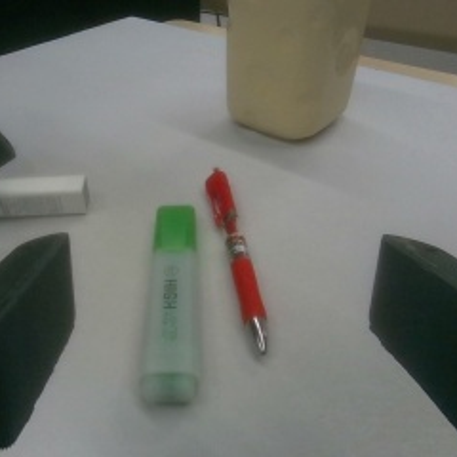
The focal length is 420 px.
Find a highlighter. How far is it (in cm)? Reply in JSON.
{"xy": [168, 379], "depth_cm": 16.4}
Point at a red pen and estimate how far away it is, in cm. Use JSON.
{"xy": [225, 214], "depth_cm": 24.9}
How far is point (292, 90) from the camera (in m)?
0.30
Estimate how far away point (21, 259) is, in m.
0.08
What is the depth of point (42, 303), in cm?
7.9
